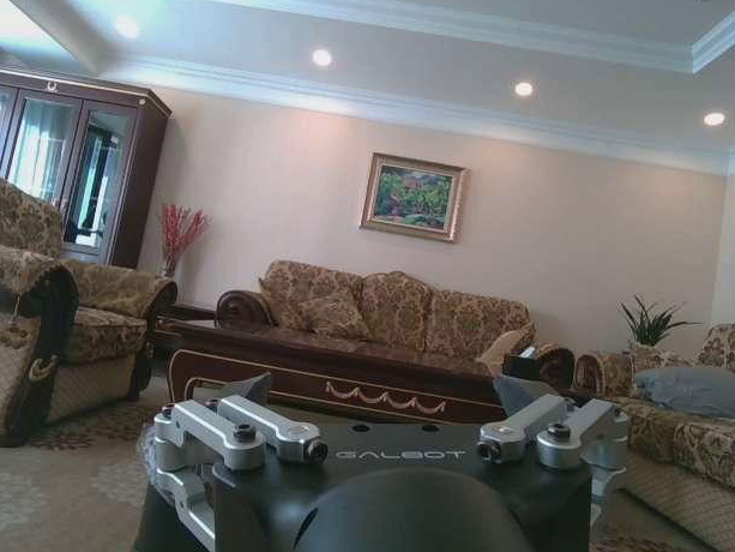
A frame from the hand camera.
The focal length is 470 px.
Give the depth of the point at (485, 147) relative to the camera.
Approx. 4.00 meters.
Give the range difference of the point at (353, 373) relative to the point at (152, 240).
Approx. -2.17 meters.
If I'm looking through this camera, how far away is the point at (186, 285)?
Approx. 3.90 meters.
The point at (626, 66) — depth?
Approx. 3.06 meters.
